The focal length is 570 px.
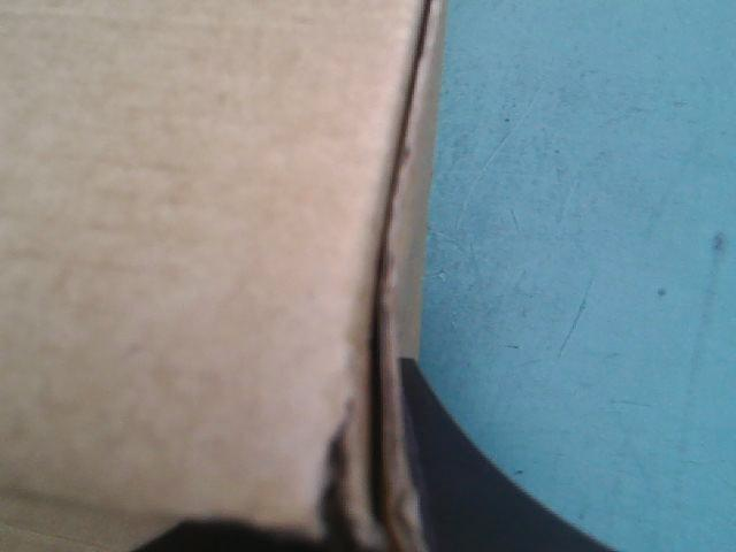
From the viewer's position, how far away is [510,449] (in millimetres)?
260

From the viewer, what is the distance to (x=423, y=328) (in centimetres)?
28.0

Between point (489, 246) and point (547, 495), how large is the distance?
0.117 m

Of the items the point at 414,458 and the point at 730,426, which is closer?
the point at 414,458

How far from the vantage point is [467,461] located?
80 millimetres

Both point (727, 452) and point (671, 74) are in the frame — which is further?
point (671, 74)

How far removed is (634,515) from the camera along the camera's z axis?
247 mm

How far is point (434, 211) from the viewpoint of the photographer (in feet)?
0.975

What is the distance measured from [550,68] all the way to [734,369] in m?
0.175

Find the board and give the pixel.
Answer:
[197,230]

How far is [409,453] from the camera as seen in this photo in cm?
8.3

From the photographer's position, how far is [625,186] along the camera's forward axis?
288mm

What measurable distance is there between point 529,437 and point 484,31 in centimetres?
21.9

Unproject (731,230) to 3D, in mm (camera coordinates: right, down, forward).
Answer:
(175, -9, 275)

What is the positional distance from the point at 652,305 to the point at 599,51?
0.141 meters

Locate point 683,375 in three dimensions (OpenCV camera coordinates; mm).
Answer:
(144, 57, 260)

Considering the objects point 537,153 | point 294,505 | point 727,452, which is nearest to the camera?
point 294,505

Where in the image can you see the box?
(230,242)

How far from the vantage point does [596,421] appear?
25.9 cm
